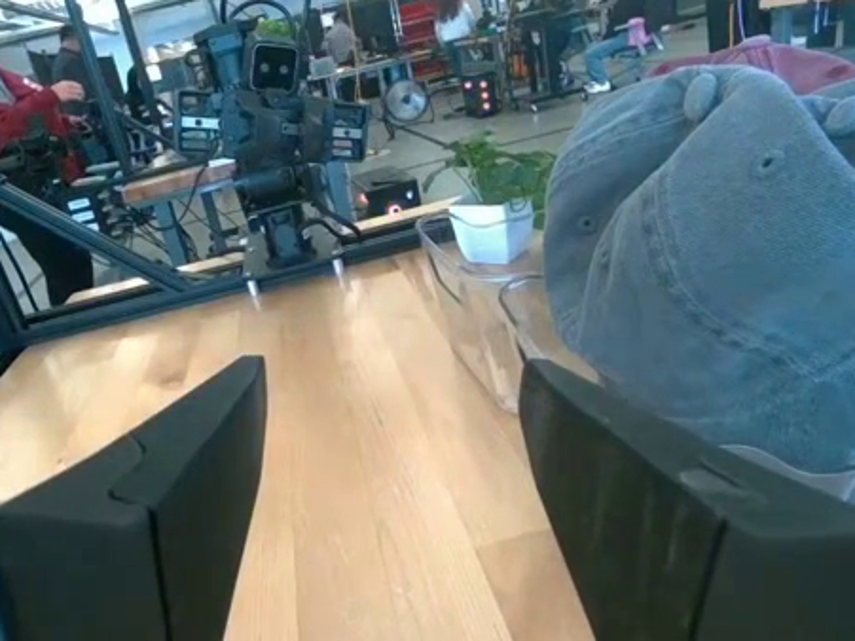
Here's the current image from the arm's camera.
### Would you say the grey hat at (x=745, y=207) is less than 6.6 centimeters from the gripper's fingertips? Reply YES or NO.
NO.

